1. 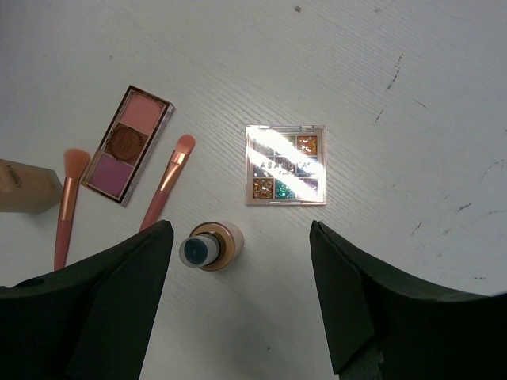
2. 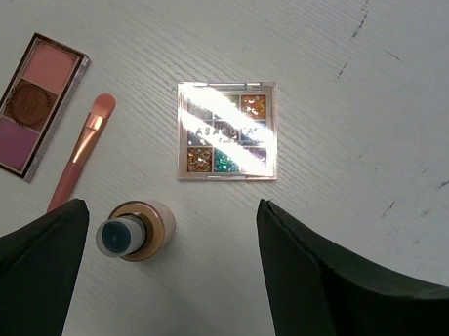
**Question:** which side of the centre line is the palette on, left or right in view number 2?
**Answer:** Left

